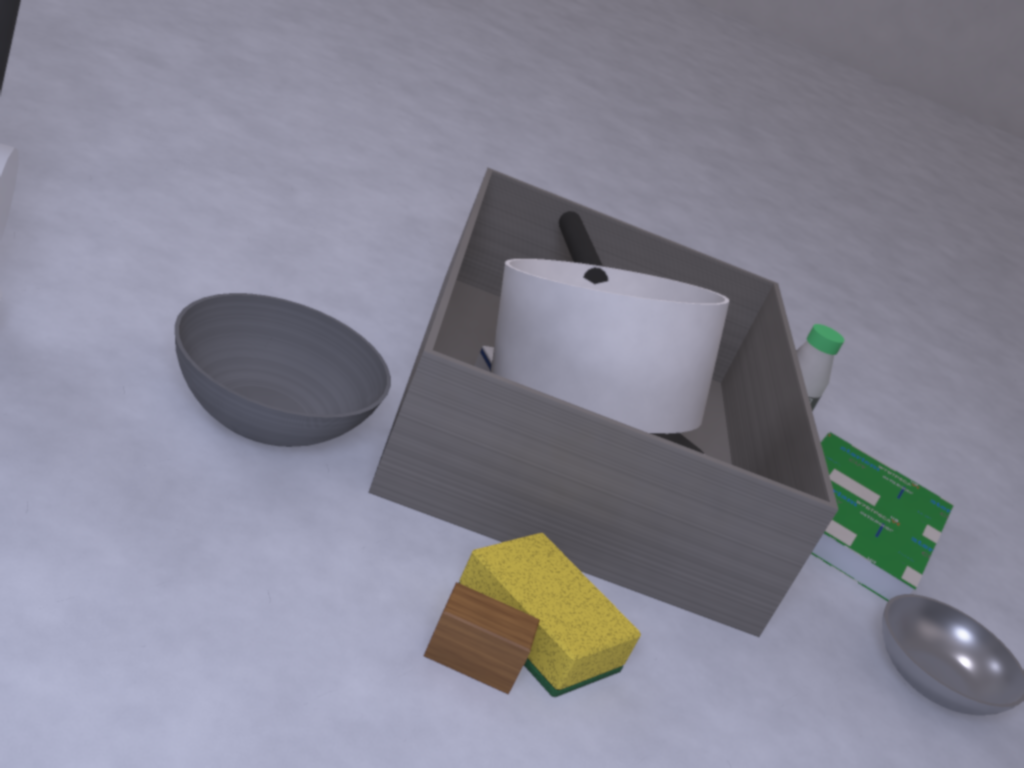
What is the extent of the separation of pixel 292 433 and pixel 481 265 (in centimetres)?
42.3

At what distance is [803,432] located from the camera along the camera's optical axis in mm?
954

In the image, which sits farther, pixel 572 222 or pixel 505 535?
pixel 572 222

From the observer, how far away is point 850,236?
189.5 centimetres

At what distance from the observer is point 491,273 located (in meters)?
1.215

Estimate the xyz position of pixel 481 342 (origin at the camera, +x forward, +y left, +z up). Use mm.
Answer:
(1127, 28, 38)

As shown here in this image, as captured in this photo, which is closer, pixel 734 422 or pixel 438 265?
pixel 734 422

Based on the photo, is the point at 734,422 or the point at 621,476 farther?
the point at 734,422

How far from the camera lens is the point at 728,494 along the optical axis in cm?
84.7

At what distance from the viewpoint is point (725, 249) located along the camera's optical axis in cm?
162.0

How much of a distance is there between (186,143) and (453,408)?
1.912ft

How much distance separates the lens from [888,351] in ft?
4.985

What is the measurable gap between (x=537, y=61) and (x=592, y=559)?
4.544 ft

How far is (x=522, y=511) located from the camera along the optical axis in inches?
34.16

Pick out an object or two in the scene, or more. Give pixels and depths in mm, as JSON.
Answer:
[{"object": "book", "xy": [878, 522], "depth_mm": 1070}, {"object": "block", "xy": [482, 638], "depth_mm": 735}]

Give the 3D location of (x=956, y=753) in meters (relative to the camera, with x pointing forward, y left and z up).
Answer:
(0.869, -0.310, -0.257)

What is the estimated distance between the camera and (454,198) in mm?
1415

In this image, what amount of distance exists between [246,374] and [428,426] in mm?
170
